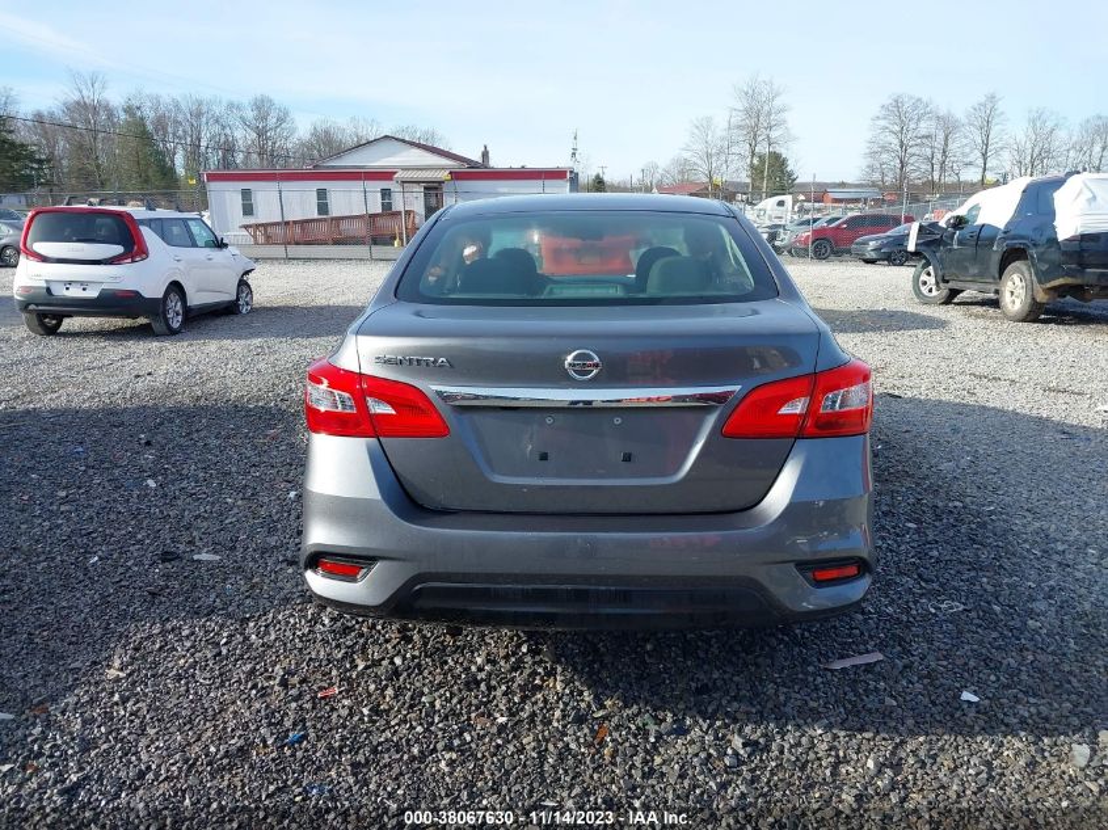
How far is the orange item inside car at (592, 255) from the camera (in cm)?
353.9
